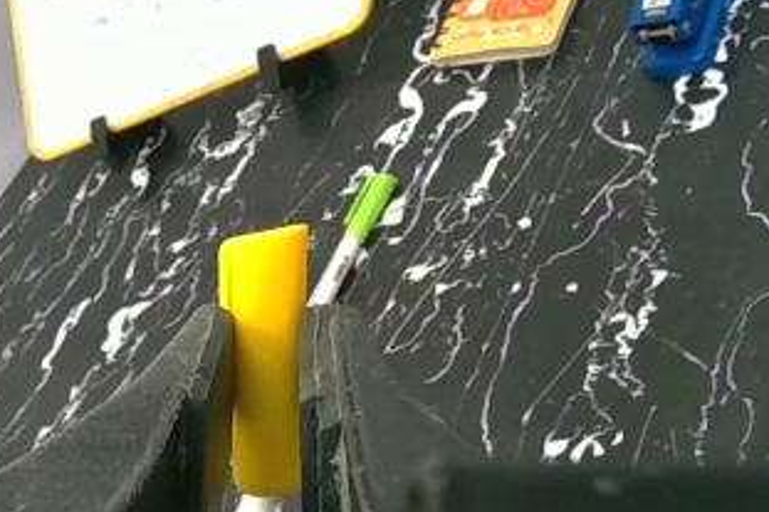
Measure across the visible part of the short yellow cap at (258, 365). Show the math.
Actual span ≈ 4.0 cm
Edges: (253, 493), (265, 231)
Apparent span = √((265 − 253)² + (493 − 231)²) = 262 px
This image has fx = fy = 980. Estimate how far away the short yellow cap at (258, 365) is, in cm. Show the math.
Depth = focal length × actual span / apparent span = 980 × 4.0 / 262 = 15.0 cm
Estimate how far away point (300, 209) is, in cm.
55.3
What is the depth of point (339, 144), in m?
0.573
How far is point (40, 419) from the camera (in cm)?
56.9
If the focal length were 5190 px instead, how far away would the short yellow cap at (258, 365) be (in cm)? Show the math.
Depth = focal length × actual span / apparent span = 5190 × 4.0 / 262 = 79.2 cm
